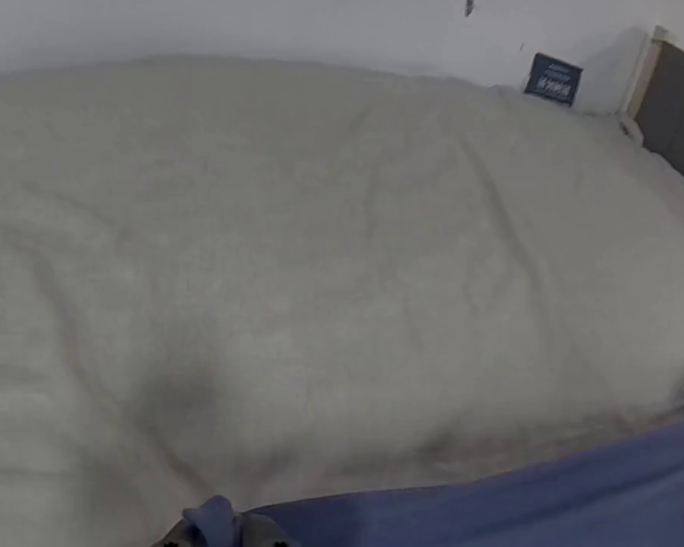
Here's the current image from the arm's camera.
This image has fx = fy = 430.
The 3D distance between pixel <147, 337> and pixel <208, 400> comes to 6 centimeters.
In camera coordinates, pixel <530, 46> has a depth of 97 centimeters.
The distance from the camera to pixel <17, 359> is 22 centimeters.
The camera is separated from pixel <147, 337> by 26 centimeters.
Out of pixel <140, 22> and pixel <359, 239>, the one further from the camera is pixel <140, 22>.
Between pixel <208, 400> and pixel <594, 212>, the one more in the foreground is pixel <208, 400>.
